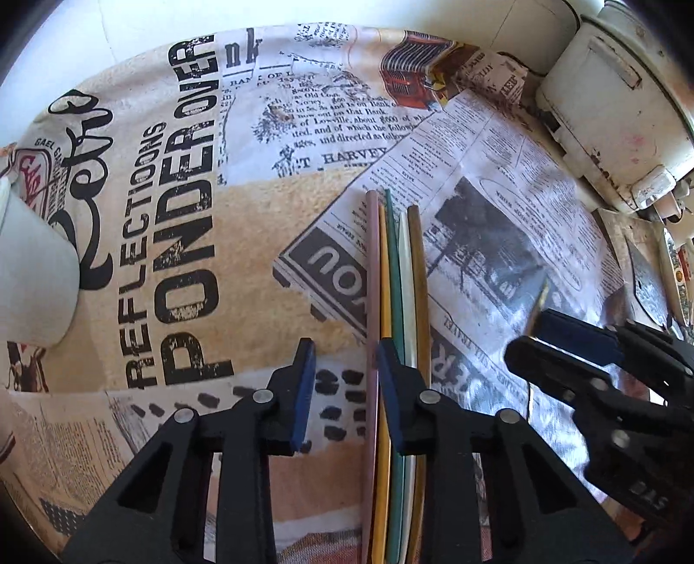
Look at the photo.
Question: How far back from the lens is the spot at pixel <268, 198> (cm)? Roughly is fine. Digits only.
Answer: 15

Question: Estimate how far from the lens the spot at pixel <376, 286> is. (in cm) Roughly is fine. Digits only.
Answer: 14

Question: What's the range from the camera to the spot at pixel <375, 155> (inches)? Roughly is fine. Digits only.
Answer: 7

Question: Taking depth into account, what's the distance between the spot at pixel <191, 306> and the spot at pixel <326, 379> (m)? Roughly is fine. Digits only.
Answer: 0.08

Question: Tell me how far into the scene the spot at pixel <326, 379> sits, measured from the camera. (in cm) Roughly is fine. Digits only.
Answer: 12

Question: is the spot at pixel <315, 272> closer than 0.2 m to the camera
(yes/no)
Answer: yes

